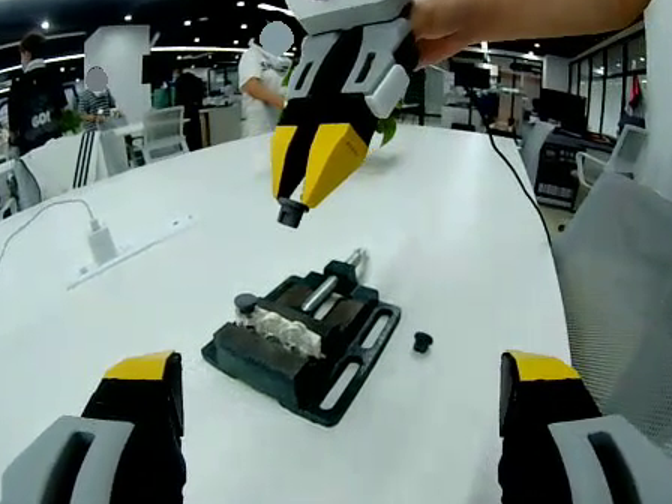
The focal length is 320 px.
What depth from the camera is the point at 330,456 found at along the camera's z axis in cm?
18.4

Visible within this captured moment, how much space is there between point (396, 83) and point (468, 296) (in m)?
0.262

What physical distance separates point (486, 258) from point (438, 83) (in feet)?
18.306

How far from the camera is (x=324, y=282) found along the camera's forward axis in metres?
0.307

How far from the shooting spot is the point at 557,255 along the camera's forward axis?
0.411 meters

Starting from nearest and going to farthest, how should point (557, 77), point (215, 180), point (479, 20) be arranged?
point (479, 20) < point (215, 180) < point (557, 77)

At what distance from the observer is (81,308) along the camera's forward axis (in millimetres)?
293

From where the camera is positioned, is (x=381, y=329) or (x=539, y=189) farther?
(x=539, y=189)

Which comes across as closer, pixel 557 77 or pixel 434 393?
pixel 434 393

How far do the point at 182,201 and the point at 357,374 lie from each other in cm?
55.4

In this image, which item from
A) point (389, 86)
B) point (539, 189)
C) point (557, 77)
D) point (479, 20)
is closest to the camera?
point (389, 86)

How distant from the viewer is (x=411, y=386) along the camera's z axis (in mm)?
238

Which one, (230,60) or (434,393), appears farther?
(230,60)

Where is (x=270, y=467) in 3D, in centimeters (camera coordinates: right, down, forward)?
(-4.3, 14.5, 17.4)

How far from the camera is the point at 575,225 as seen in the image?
0.387 m

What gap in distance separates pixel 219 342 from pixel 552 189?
3.096 meters

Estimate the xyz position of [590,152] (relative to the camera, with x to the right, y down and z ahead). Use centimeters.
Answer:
(220.4, -79.6, 198.4)

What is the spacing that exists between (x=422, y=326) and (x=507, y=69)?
6.755 metres

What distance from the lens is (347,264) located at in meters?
0.322

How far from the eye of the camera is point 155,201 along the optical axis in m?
0.622

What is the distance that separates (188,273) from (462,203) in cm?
52.9

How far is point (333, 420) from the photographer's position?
206 millimetres

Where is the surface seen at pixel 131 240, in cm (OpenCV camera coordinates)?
(-34.4, -1.2, 45.4)
